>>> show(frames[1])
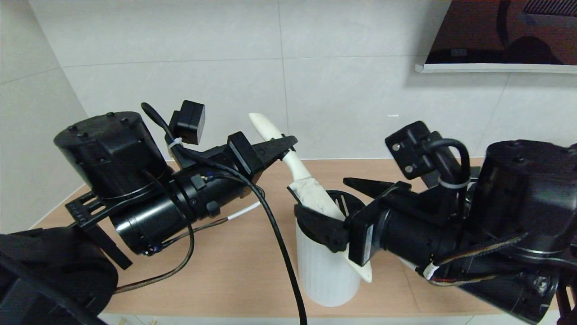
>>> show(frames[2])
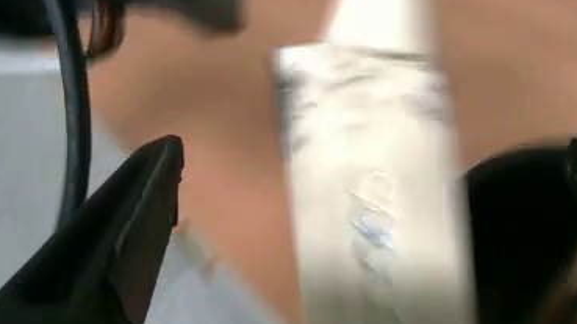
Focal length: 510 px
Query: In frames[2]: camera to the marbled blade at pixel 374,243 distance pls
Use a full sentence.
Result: The marbled blade at pixel 374,243 has a depth from the camera of 0.117 metres.
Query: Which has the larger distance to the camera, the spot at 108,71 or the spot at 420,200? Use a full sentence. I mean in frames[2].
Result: Of the spot at 108,71 and the spot at 420,200, the more remote from the camera is the spot at 108,71.
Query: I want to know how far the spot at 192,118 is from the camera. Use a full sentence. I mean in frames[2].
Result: The depth of the spot at 192,118 is 0.690 metres.
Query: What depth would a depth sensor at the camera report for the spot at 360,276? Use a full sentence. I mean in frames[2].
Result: The camera is separated from the spot at 360,276 by 0.117 metres.
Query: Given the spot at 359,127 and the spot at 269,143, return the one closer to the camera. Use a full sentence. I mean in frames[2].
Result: Out of the spot at 359,127 and the spot at 269,143, closest to the camera is the spot at 359,127.
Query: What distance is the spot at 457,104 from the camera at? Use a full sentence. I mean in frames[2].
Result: The photo places the spot at 457,104 at a depth of 0.585 metres.
